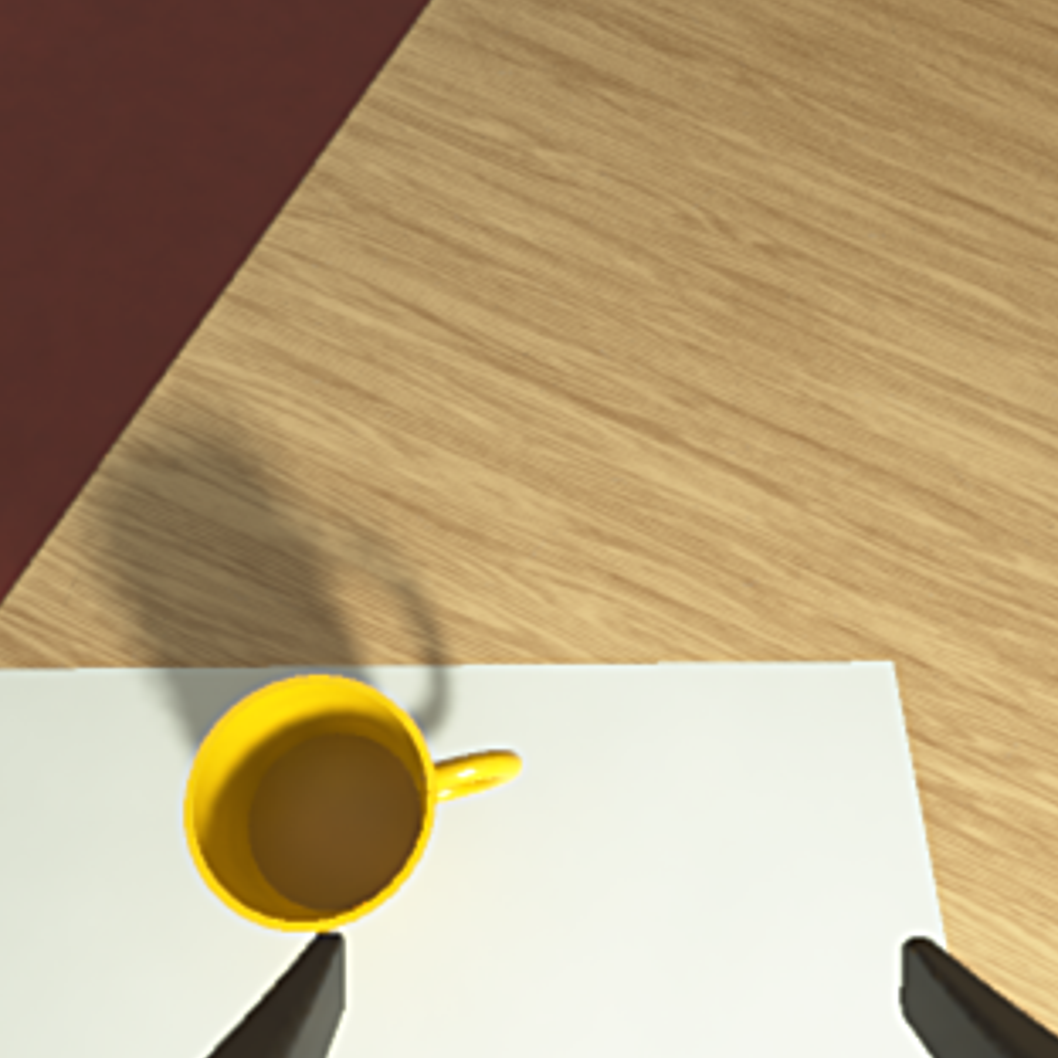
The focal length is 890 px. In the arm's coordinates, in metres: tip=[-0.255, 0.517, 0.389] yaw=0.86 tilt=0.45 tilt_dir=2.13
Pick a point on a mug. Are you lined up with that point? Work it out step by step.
Mug: at (320, 801)
Spot straight below the gripper: (460, 903)
Error right in the picture ≈ -0.063 m
Error up in the picture ≈ 0.042 m
Picture right, in the arm's axes = (cos(yaw), sin(yaw)) = (cos(0.86), sin(0.86)) = (0.652, 0.758)
Picture up, in the arm's axes = (-sin(yaw), cos(yaw)) = (-0.758, 0.652)
Move = error right × picture right + error up × picture up = -0.063 × (0.652, 0.758) + 0.042 × (-0.758, 0.652) = (-0.073, -0.020) m
Goal = tip + move = (-0.255, 0.517) + (-0.073, -0.020) = (-0.328, 0.497) m
Distance to move = √((-0.073)² + (-0.020)²) = 0.076 m
Lined up (within 0.02 m)? 0.076 ≥ 0.02, so no
